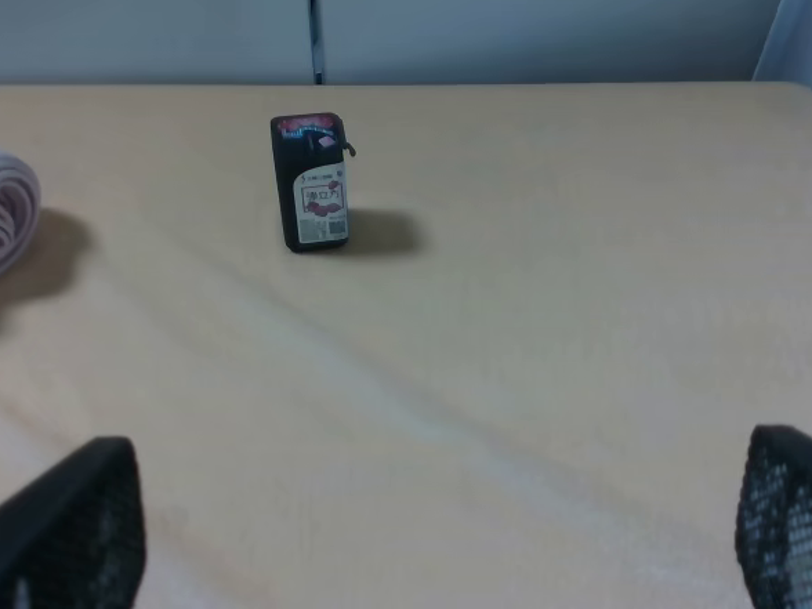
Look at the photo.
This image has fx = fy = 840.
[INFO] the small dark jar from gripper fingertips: 40.0 centimetres
